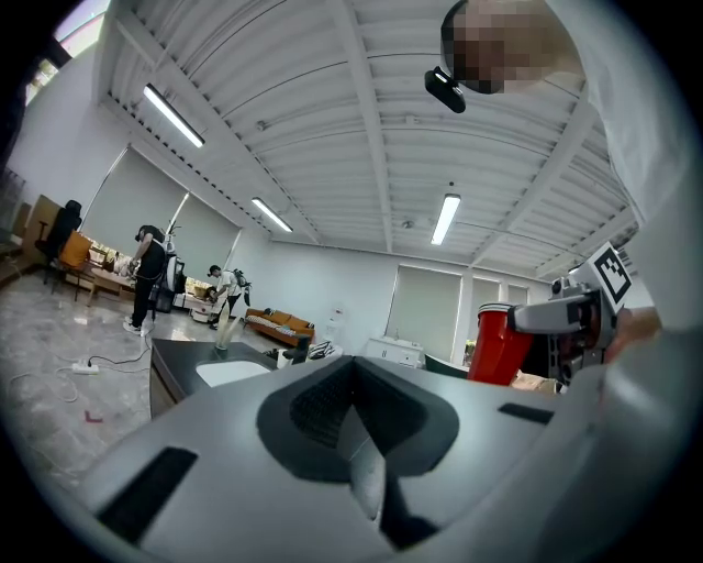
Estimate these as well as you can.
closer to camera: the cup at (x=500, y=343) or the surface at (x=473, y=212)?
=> cup at (x=500, y=343)
